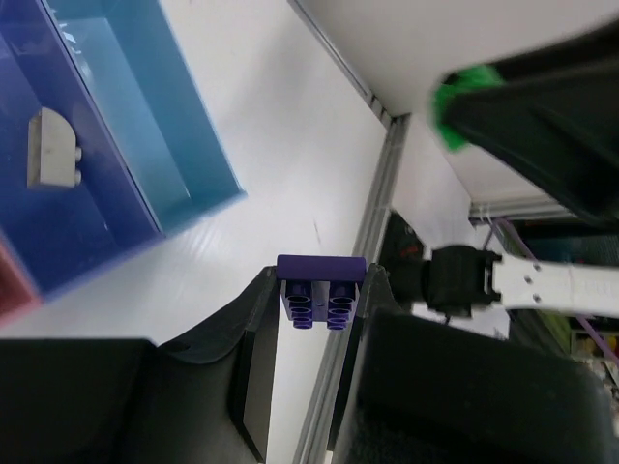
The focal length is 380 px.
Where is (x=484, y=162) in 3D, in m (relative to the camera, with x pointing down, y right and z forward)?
(-0.134, 0.321, 0.695)

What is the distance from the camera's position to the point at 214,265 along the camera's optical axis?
1.154 ft

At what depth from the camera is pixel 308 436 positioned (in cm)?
42.3

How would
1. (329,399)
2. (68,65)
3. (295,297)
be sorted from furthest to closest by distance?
(329,399)
(68,65)
(295,297)

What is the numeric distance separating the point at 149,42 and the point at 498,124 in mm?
246

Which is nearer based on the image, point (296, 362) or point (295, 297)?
point (295, 297)

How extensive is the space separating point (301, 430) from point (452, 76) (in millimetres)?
383

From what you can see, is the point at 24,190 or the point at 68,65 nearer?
the point at 68,65

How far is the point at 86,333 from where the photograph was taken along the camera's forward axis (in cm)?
27.1

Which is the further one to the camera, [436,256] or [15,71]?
[436,256]

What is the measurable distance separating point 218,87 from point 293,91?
0.107m

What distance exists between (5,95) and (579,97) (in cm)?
32.0

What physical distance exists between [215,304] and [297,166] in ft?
0.609

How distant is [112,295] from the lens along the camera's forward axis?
28.6cm

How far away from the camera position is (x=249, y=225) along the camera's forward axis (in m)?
0.384

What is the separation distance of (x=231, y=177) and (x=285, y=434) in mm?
280

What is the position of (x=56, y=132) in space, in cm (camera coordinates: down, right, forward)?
(-6.4, -15.9, 23.6)

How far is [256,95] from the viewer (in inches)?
15.90

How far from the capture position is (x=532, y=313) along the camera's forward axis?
3786 millimetres

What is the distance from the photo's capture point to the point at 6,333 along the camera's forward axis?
0.239 metres

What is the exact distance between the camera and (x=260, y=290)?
121 mm

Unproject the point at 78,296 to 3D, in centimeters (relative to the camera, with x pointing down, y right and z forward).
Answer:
(4.4, -16.5, 27.0)

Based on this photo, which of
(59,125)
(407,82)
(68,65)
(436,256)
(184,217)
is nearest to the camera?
(68,65)
